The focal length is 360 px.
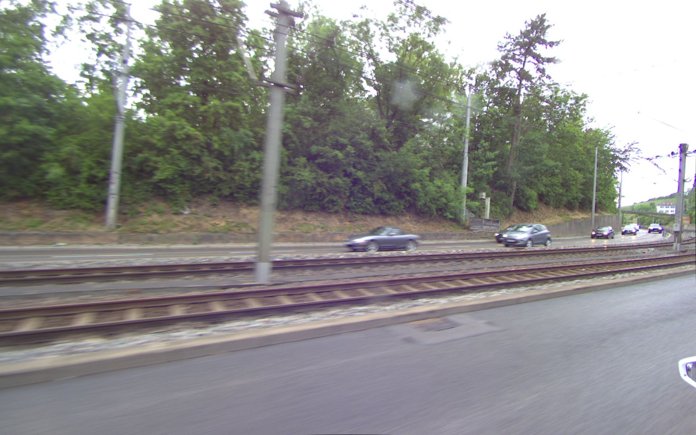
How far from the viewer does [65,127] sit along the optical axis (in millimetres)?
17281

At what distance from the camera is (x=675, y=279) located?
991cm

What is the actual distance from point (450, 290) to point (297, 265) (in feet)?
14.9

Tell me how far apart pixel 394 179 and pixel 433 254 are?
1362 centimetres

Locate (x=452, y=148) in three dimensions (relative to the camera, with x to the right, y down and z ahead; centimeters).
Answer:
(993, -668, 3476)

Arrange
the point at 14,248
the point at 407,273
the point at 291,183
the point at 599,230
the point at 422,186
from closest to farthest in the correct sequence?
the point at 407,273
the point at 14,248
the point at 291,183
the point at 422,186
the point at 599,230

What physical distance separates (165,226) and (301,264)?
35.0ft

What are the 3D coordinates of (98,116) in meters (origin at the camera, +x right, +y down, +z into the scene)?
(-12.22, -4.82, 17.31)

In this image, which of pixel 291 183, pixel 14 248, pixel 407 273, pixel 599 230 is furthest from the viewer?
pixel 599 230

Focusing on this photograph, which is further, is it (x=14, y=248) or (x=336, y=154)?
(x=336, y=154)

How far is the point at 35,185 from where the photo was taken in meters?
16.5

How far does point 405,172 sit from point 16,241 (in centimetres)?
2090

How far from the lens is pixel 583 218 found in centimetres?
4664

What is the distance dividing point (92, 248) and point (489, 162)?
35.9 meters

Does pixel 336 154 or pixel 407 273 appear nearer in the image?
pixel 407 273

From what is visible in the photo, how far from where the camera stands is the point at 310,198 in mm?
23055

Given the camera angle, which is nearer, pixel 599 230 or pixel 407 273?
pixel 407 273

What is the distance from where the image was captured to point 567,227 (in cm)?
4153

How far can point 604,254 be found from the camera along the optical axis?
17.6 meters

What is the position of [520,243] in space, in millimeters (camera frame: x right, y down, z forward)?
(9676, 1287, 20380)

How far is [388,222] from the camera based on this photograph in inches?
991

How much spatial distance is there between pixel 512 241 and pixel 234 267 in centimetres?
1973

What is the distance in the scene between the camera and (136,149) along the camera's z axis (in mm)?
19023
